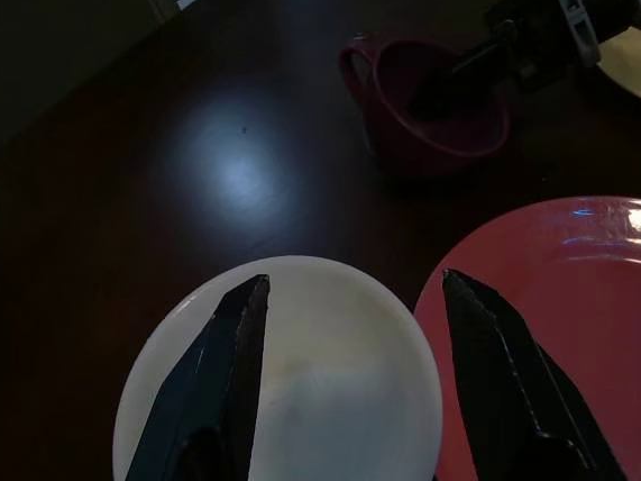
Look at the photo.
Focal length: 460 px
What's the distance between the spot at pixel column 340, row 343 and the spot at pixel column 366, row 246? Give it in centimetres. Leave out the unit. 7.8
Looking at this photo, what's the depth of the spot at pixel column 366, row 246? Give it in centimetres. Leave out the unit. 30.7
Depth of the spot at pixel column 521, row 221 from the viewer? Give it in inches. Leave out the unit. 10.7
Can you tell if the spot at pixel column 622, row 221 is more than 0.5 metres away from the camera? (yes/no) No
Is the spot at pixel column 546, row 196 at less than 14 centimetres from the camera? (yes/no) No
